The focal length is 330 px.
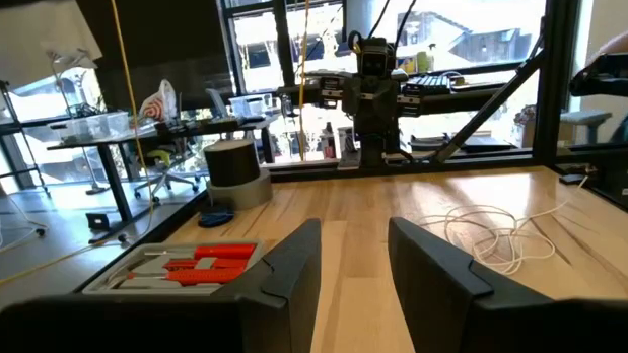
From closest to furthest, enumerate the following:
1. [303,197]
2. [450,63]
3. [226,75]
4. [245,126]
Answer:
[303,197], [245,126], [450,63], [226,75]

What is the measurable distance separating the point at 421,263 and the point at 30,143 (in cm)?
512.7

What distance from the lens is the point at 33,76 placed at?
3711 millimetres

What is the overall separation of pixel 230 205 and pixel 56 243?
2884mm

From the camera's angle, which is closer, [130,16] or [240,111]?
[240,111]

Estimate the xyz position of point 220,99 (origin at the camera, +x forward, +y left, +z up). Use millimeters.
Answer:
(3274, 926, 760)

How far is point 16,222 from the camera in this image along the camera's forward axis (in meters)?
3.322

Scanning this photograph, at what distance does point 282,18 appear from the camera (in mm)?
1220

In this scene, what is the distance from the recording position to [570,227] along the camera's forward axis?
17.94 inches

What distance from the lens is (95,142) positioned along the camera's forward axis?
90.99 inches

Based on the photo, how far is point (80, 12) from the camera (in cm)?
348.2

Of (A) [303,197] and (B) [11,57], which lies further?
(B) [11,57]

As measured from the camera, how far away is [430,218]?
1.747 ft

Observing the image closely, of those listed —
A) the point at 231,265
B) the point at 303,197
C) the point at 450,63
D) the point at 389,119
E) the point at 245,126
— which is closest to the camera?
the point at 231,265

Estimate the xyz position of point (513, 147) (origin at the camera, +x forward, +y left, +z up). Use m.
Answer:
(0.770, -0.476, 0.069)

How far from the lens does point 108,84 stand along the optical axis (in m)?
3.676

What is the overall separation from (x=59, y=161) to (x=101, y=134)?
202.8 centimetres

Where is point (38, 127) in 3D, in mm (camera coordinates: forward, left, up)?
(3853, 3231, 576)

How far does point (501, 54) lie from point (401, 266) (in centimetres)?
371.4

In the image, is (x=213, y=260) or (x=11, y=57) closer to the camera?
(x=213, y=260)

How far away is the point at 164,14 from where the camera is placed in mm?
3370

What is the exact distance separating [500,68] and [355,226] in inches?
131.79

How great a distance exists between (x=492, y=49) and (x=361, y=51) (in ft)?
10.235
